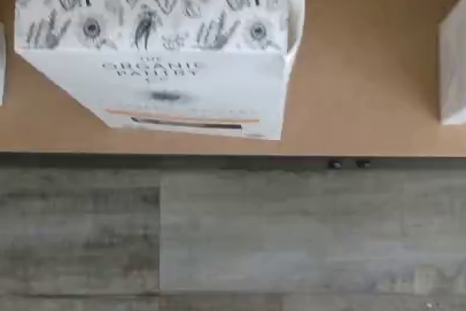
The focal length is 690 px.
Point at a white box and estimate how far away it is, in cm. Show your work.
Pixel: (165, 40)
Endpoints: (15, 45), (297, 45)
Span in pixels = 297 − 15 = 282 px
Real span ≈ 12.1 cm
Depth = focal length × real span ÷ span in pixels = 690 × 12.1 ÷ 282 = 29.6 cm
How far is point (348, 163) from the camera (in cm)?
48.0
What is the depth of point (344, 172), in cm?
53.2
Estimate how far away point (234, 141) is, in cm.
47.0
